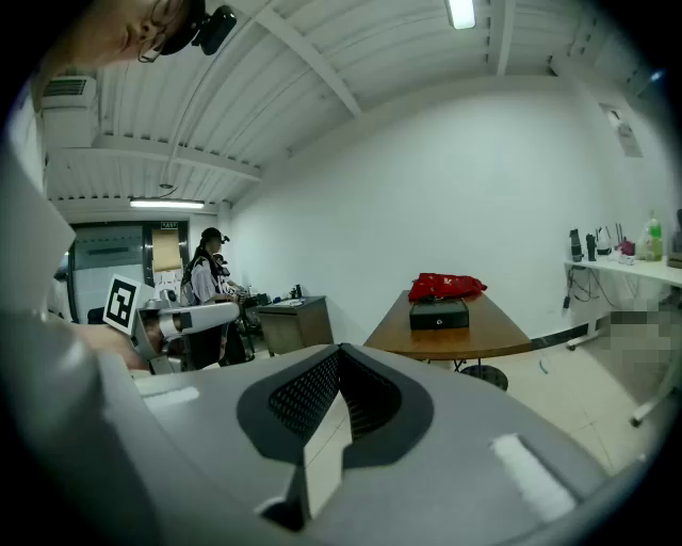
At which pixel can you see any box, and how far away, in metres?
(x=437, y=315), 0.6 m

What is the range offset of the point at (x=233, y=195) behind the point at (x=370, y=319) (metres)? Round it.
1.1 m.

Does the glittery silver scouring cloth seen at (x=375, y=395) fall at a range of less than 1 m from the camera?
This image doesn't seem to have a glittery silver scouring cloth in it.

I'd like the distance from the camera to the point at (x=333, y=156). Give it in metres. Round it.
1.6 m.

